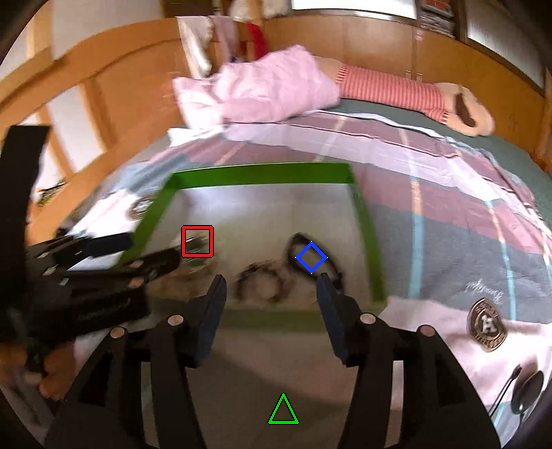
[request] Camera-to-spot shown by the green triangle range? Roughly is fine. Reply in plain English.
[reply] 142 millimetres or so.
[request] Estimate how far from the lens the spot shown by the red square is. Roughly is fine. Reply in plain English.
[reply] It's 260 millimetres away.
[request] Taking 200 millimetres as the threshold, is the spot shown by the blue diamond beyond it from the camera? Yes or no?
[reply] Yes.
